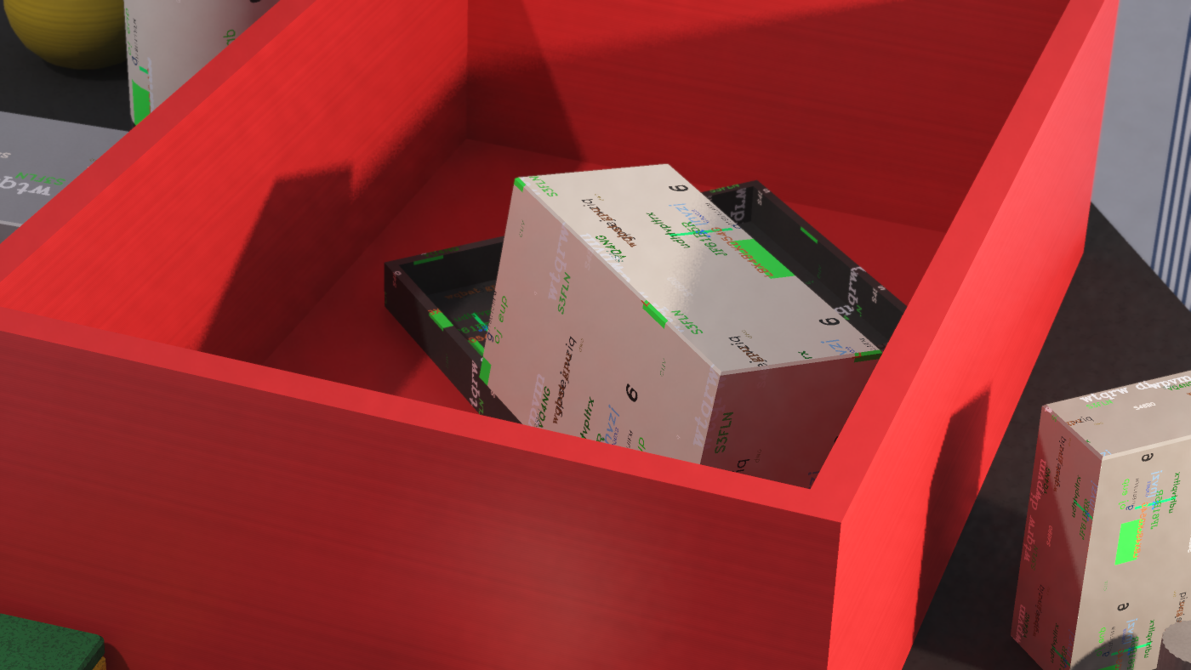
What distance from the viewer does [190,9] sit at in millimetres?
987

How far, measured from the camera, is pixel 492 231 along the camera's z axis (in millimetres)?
1044

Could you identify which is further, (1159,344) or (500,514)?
(1159,344)

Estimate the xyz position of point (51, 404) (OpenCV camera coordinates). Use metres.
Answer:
(-0.148, 0.019, 0.752)

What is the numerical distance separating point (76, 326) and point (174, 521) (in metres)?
0.060

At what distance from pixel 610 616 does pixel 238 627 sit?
11.4 cm

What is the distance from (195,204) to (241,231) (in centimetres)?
4.0

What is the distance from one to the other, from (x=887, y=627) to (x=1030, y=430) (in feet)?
0.585

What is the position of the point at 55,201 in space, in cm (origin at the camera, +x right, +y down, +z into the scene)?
(-15.8, -3.9, 80.9)

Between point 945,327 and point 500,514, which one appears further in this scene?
point 945,327

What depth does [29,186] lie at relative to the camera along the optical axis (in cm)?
93.8

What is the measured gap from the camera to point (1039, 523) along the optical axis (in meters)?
0.813

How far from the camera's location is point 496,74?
1090mm

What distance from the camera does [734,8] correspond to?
104.0 cm

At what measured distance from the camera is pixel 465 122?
110.4 centimetres

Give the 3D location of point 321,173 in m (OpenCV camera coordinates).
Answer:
(-0.096, -0.057, 0.973)

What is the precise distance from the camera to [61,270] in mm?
801

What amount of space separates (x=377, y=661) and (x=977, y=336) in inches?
8.31

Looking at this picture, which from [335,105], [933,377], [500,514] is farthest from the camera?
[335,105]

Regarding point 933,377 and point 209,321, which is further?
point 209,321

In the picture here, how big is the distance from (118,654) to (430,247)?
11.10 inches

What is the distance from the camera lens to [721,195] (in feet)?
3.406

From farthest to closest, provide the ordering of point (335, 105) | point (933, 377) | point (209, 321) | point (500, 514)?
1. point (335, 105)
2. point (209, 321)
3. point (933, 377)
4. point (500, 514)
